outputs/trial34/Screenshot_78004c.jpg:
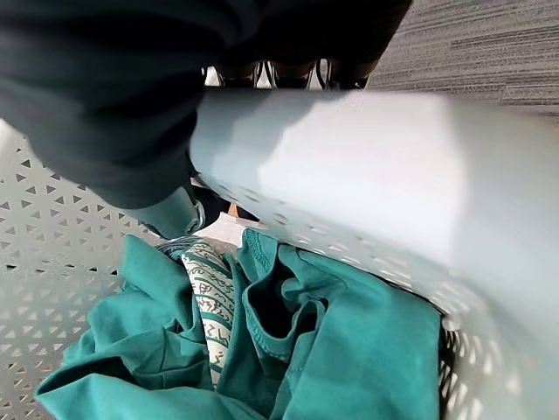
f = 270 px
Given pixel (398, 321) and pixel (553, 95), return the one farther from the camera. pixel (553, 95)
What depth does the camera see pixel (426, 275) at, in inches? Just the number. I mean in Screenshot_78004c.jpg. 2.5
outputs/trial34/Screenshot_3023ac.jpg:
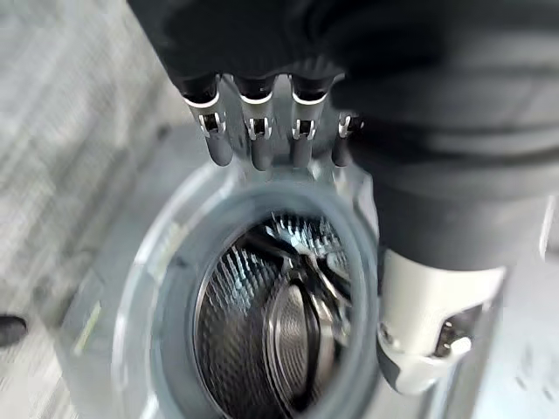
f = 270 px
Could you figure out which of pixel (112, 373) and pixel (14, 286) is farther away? pixel (14, 286)
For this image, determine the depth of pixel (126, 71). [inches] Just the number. 22.4
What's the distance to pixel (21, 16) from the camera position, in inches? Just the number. 17.1
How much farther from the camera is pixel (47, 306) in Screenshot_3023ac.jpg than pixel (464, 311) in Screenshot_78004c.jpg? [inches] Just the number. 18.5
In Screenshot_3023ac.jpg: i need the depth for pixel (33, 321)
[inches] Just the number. 20.7
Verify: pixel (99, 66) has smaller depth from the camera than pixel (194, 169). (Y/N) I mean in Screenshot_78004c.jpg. Y
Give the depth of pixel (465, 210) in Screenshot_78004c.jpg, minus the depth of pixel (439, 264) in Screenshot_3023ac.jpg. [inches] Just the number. -0.8
